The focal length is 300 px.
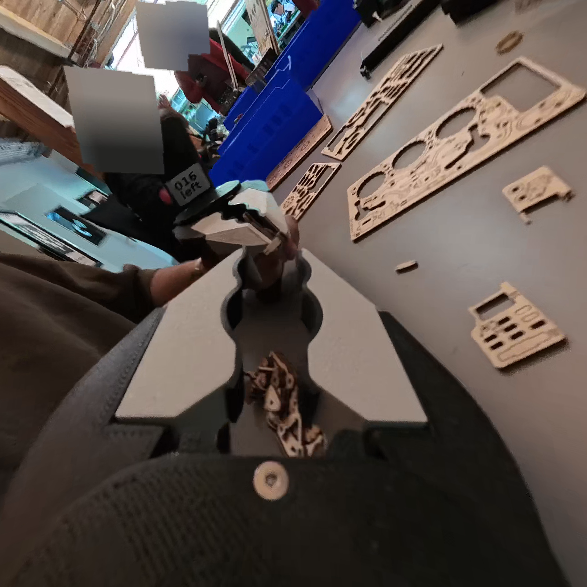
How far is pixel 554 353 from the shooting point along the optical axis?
13.3 centimetres

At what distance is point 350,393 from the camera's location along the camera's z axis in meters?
0.071

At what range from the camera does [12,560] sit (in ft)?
0.144

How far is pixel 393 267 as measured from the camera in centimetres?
22.3

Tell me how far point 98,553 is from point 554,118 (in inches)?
10.99

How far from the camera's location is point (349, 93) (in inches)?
20.12

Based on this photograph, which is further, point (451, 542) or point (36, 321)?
point (36, 321)

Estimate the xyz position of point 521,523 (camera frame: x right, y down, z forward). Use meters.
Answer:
(0.037, 0.037, 0.054)

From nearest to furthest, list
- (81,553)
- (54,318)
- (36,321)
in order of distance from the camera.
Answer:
(81,553) < (36,321) < (54,318)

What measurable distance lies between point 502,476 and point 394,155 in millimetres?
296

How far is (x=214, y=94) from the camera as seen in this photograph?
2428 mm

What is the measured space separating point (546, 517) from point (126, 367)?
14.6 centimetres

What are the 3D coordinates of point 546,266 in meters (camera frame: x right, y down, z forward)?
(0.121, -0.014, 0.151)

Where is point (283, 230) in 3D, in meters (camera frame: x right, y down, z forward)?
(-0.007, -0.041, 0.182)

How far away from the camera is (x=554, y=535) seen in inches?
4.31

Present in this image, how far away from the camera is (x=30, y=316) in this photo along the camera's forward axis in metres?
0.259

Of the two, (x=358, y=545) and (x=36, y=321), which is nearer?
(x=358, y=545)

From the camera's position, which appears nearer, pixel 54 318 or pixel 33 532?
pixel 33 532

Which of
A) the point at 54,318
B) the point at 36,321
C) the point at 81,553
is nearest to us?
the point at 81,553

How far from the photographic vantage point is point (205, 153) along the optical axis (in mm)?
968

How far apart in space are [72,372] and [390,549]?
0.294m

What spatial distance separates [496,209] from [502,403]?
114mm

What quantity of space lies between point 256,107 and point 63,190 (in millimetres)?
5360
